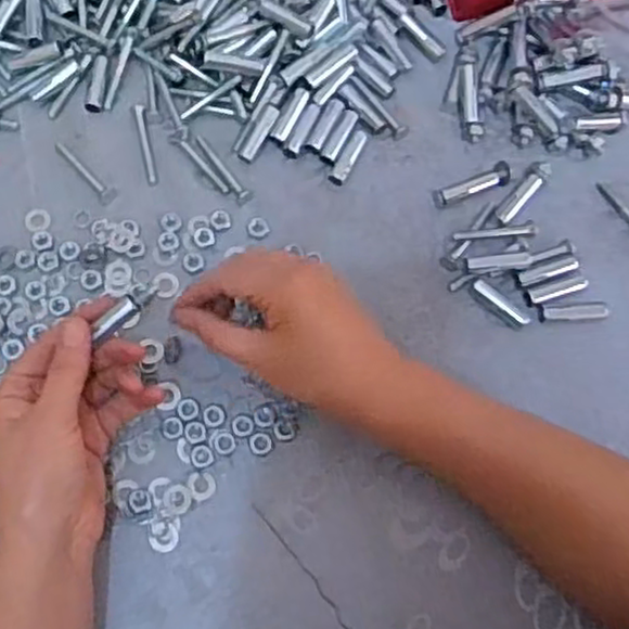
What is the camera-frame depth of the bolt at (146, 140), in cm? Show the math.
Edges: (138, 104), (153, 185)
Physical size across the view ≈ 5.4 cm
Size in pixels = √((153 − 138)² + (185 − 104)²) = 82 px
Focal length ≈ 790 px
Depth = focal length × physical size ÷ size in pixels = 790 × 5.4 ÷ 82 = 52.0 cm
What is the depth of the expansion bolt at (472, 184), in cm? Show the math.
Edges: (436, 203), (510, 169)
Physical size across the view ≈ 5.3 cm
Size in pixels = √((510 − 436)² + (203 − 169)²) = 81 px
Depth = focal length × physical size ÷ size in pixels = 790 × 5.3 ÷ 81 = 51.7 cm
